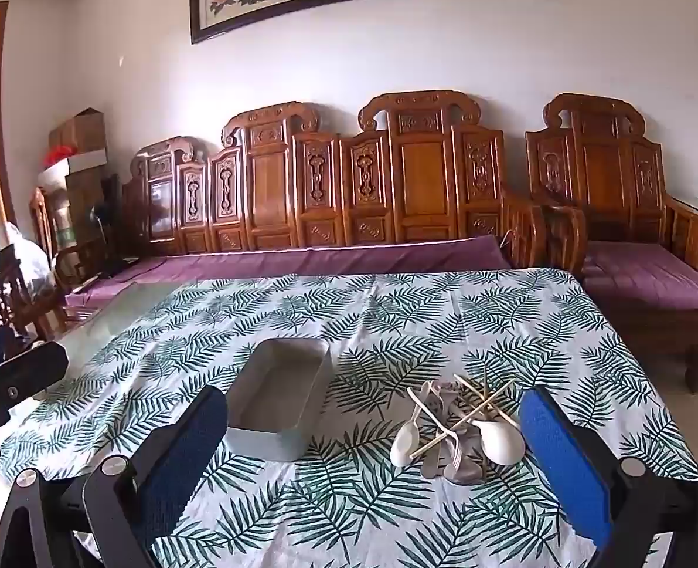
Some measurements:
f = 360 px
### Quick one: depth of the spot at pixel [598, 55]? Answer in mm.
1078 mm

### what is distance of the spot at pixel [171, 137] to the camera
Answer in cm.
171.0 cm

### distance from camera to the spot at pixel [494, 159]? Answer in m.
1.337 m

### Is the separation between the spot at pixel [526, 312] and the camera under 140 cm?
yes

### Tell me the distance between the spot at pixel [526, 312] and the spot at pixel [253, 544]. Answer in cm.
61.2 cm

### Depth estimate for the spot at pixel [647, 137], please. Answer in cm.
113.4 cm

